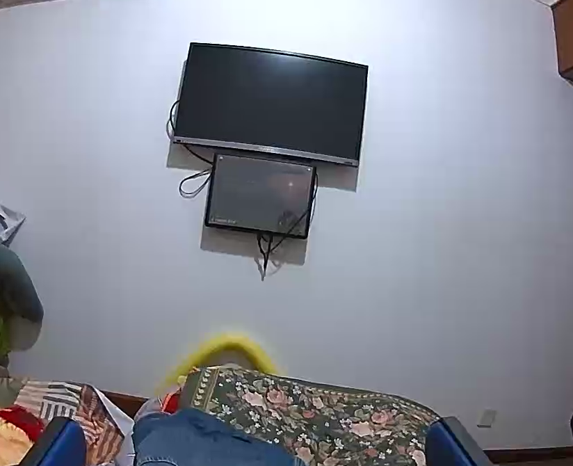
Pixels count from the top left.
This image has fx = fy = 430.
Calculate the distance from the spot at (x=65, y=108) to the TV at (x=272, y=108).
0.84 m.
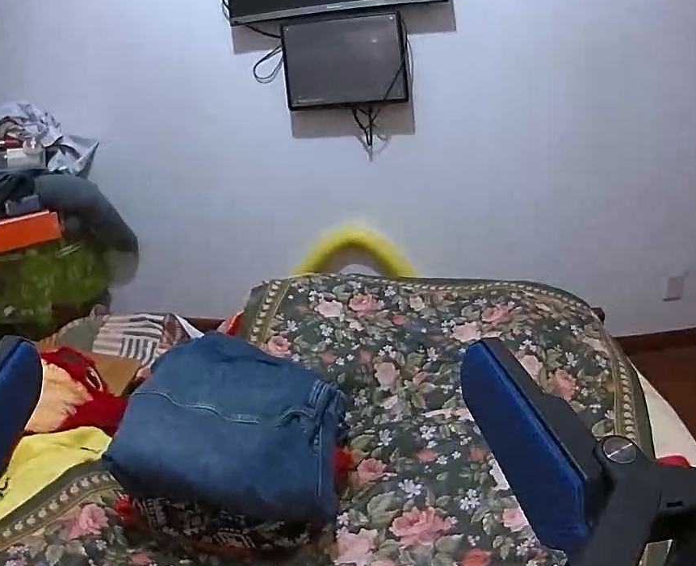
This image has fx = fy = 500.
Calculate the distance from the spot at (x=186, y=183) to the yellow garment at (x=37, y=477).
1.31 m.
